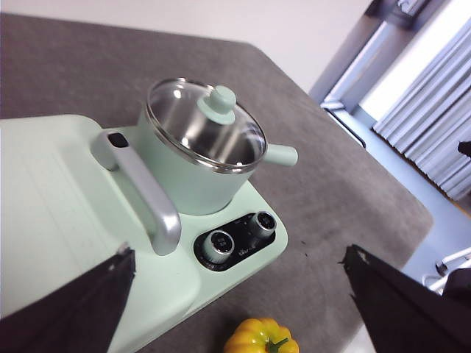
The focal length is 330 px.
### Scanning the photo from top to bottom, which of the knob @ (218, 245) or the lid would you reach first? Return JSON.
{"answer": "the lid"}

### In a top-to-bottom list of what's in the photo, would the knob be placed ahead of the lid? Return JSON.
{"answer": "no"}

### Counting everything to the gripper's right as seen by the camera, is the lid one of the things counted? Return JSON.
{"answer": "no"}

